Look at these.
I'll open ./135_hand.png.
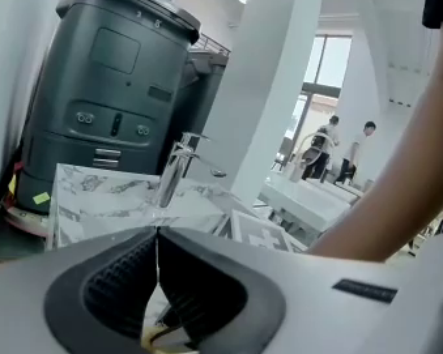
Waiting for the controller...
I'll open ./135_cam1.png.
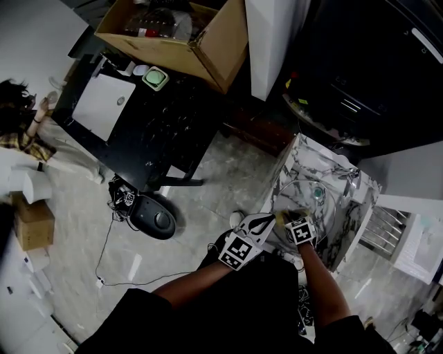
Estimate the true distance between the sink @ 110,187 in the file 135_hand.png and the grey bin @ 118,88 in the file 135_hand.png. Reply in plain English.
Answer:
From the sink @ 110,187 in the file 135_hand.png to the grey bin @ 118,88 in the file 135_hand.png it is 38 centimeters.
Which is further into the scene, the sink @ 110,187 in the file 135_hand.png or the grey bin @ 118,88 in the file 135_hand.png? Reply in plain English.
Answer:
Depth comparison of the sink @ 110,187 in the file 135_hand.png and the grey bin @ 118,88 in the file 135_hand.png: the farther is the grey bin.
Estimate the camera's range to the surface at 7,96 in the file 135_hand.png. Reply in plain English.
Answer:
The camera is separated from the surface at 7,96 in the file 135_hand.png by 39 centimeters.
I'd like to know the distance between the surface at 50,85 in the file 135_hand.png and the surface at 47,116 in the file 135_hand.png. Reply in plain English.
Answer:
Taking depth into account, the surface at 50,85 in the file 135_hand.png and the surface at 47,116 in the file 135_hand.png are 11 centimeters apart.
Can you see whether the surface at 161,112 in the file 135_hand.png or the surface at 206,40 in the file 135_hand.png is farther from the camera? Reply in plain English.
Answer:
As for the surface at 161,112 in the file 135_hand.png and the surface at 206,40 in the file 135_hand.png, the farther away is the surface at 206,40 in the file 135_hand.png.
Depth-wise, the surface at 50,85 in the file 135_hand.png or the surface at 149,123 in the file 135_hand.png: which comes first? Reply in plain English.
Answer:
Comparing the surface at 50,85 in the file 135_hand.png with the surface at 149,123 in the file 135_hand.png, the nearer to the camera is the surface at 50,85 in the file 135_hand.png.
